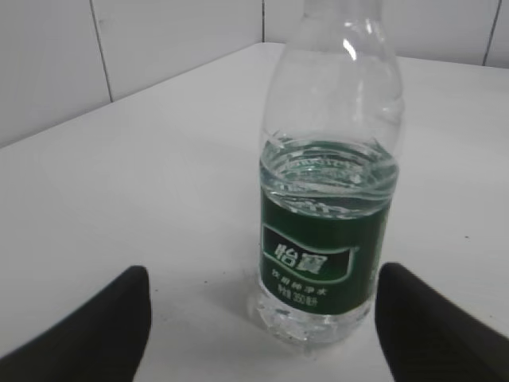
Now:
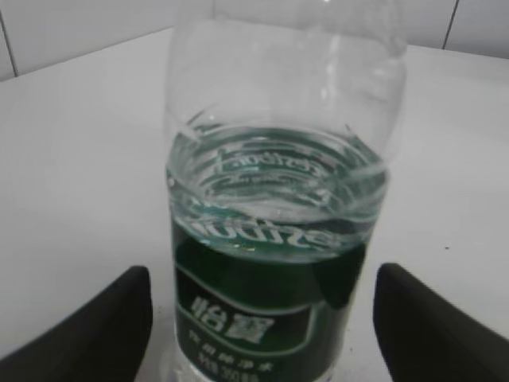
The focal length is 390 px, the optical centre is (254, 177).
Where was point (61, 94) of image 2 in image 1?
[149, 116]
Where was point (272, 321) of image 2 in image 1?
[326, 258]
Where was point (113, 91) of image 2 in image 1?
[188, 113]
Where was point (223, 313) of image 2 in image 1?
[295, 253]
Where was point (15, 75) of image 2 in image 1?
[111, 101]
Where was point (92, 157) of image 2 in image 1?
[180, 165]
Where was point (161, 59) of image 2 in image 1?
[223, 83]
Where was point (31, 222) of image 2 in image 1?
[145, 211]
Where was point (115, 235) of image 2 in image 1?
[205, 222]
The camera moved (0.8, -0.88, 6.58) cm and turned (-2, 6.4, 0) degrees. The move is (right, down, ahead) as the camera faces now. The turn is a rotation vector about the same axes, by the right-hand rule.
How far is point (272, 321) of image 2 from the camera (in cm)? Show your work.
Match in image 1: (326, 258)
Lens distortion: small
Corrected for the turn = (326, 258) rotated by (2, -6.4, 0) degrees = (281, 243)
Shift in y = 243 - 321 = -78 px
Pixels from centre = 243 - 177 = 66 px
Depth = (focal length × move down - pixels from centre × move ahead) / shift = (390 × (-0.88) - 66 × 6.58) / (-78) = (-343.2 - 434.28) / (-78) = -777.48 / (-78) = 10.0 cm
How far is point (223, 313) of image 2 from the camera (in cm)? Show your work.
Match in image 1: (295, 253)
Lens distortion: small
Corrected for the turn = (295, 253) rotated by (2, -6.4, 0) degrees = (251, 239)
Shift in y = 239 - 313 = -74 px
Pixels from centre = 239 - 177 = 62 px
Depth = (focal length × move down - pixels from centre × move ahead) / shift = (390 × (-0.88) - 62 × 6.58) / (-74) = (-343.2 - 407.96) / (-74) = -751.16 / (-74) = 10.2 cm
